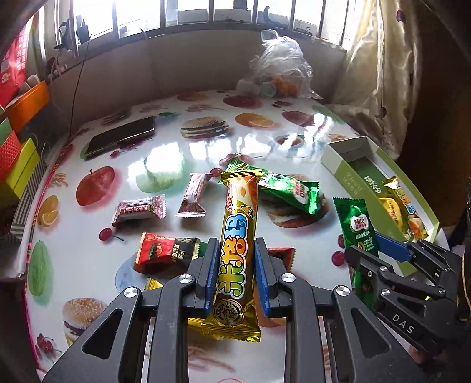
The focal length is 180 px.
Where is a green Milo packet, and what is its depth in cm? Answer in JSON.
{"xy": [301, 194], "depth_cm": 21.7}
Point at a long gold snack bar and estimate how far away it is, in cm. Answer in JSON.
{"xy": [232, 318], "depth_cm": 8.5}
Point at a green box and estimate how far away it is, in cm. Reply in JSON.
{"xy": [357, 161], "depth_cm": 28.5}
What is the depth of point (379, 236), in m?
0.14
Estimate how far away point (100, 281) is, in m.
0.15
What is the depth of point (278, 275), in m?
0.08
